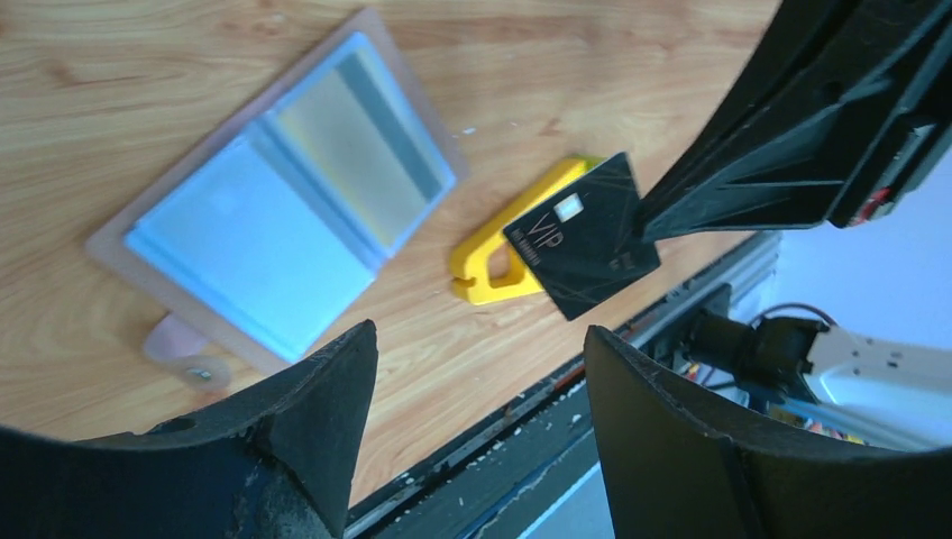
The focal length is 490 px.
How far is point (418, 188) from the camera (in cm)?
26.3
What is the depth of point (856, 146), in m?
0.176
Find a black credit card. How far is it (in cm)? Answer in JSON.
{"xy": [582, 236], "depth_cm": 19.5}
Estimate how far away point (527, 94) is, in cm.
31.4
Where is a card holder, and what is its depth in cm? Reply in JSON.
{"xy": [281, 197], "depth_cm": 21.5}
